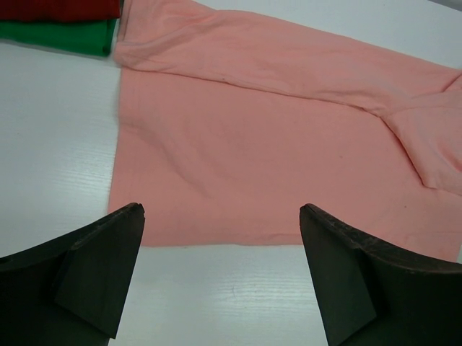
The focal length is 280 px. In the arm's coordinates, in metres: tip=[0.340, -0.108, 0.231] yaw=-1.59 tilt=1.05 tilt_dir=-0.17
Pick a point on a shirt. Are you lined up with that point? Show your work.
Shirt: at (275, 145)
Spot straight below the gripper: (184, 213)
Error right in the image ≈ 0.124 m
Error up in the image ≈ 0.095 m
Image right, in the arm's axes = (cos(yaw), sin(yaw)) = (cos(-1.59), sin(-1.59)) = (-0.019, -1.000)
Image up, in the arm's axes = (-sin(yaw), cos(yaw)) = (1.000, -0.019)
Move = error right × image right + error up × image up = 0.124 × (-0.019, -1.000) + 0.095 × (1.000, -0.019) = (0.093, -0.126) m
Goal = tip + move = (0.340, -0.108) + (0.093, -0.126) = (0.433, -0.234) m
Length of the move = √(0.093² + (-0.126)²) = 0.157 m
Lined up (within 0.02 m)? 0.157 ≥ 0.02, so no
